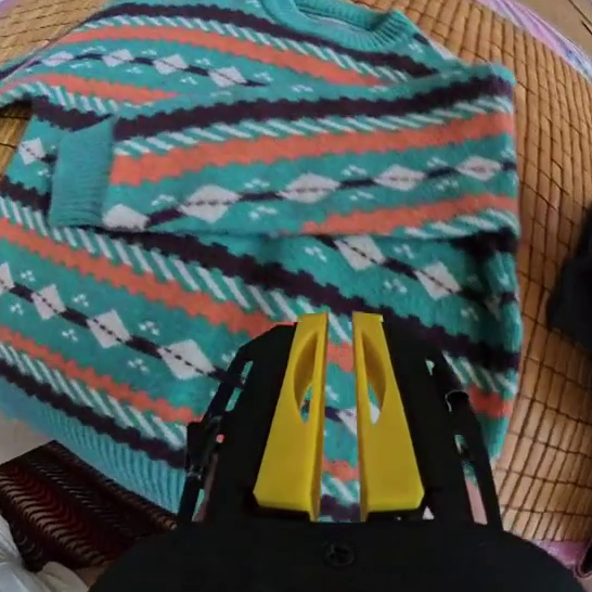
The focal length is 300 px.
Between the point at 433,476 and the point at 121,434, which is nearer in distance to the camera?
the point at 433,476

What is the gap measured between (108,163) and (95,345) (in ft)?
0.569

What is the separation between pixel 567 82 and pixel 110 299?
832mm

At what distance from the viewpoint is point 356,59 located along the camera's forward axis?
0.305 metres

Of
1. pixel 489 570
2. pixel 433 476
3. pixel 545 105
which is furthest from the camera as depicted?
pixel 545 105

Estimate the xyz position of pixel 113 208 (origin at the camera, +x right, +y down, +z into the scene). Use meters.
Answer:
(-0.170, -0.081, 0.253)

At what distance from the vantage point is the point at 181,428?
249mm

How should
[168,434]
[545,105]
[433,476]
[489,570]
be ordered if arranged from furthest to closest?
[545,105] → [168,434] → [433,476] → [489,570]

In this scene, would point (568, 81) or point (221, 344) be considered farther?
point (568, 81)

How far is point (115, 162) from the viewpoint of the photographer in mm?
258

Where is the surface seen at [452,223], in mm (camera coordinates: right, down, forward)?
(140, -68, 248)

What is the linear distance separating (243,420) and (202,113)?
0.303 m

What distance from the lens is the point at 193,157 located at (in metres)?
0.263

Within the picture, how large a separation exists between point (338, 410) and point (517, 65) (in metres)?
0.620

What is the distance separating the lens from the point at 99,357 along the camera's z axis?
0.258 meters

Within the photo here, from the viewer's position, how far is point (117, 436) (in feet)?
0.818

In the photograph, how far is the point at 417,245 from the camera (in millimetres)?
274

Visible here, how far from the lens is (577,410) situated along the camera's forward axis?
265mm

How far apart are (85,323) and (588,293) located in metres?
0.586

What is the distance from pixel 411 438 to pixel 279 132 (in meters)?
0.287

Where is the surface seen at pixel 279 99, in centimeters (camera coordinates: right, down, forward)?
(-2.3, -20.2, 28.0)

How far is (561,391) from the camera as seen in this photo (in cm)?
26.9
